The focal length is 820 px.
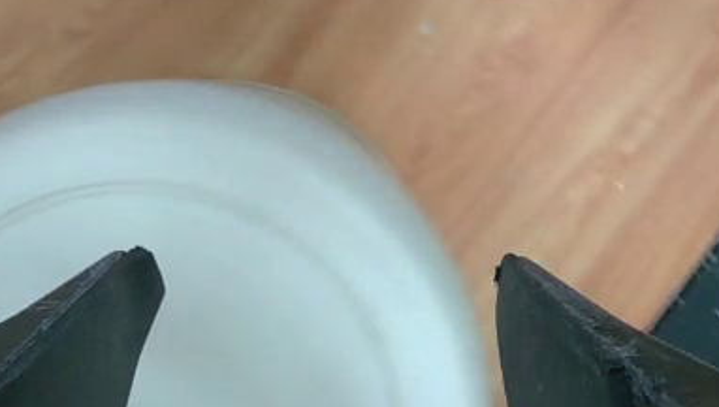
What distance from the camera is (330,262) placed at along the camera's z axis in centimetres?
22.4

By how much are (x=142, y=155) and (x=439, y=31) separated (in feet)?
0.932

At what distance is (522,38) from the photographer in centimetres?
47.3

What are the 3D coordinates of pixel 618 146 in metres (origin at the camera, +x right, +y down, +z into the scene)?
(0.151, -0.034, 0.481)

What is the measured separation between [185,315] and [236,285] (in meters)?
0.016

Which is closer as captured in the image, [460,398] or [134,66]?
[460,398]

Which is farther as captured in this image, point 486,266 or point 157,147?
point 486,266

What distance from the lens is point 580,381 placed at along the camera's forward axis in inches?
4.06

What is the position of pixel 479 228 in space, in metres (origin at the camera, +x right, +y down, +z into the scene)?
(0.069, 0.015, 0.479)

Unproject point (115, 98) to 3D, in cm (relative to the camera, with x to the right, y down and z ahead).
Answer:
(-6.8, -2.9, 22.4)

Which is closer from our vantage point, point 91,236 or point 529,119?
point 91,236

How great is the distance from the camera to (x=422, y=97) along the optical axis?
0.471m

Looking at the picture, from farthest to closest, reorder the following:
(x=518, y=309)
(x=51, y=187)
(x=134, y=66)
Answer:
1. (x=134, y=66)
2. (x=51, y=187)
3. (x=518, y=309)

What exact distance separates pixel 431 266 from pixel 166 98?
88 mm

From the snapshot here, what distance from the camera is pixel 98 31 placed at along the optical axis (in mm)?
456

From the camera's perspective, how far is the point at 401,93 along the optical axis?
470mm

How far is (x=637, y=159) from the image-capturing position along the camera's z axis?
48.2 cm

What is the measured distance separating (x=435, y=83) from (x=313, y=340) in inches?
10.81

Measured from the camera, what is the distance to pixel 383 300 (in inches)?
8.89

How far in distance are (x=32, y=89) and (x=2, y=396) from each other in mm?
410

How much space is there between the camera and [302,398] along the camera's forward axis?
8.88 inches

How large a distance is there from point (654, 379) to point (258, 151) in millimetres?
148

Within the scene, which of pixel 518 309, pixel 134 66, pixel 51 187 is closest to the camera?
pixel 518 309
